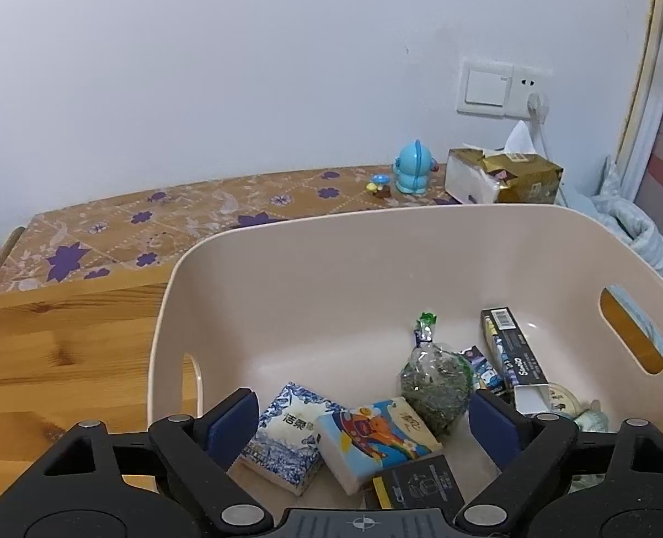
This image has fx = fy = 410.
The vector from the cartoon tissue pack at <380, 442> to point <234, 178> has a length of 0.463 m.
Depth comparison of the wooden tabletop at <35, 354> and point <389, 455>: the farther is the wooden tabletop at <35, 354>.
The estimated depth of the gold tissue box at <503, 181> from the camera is 0.456 m.
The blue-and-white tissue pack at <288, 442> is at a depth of 0.235 m.
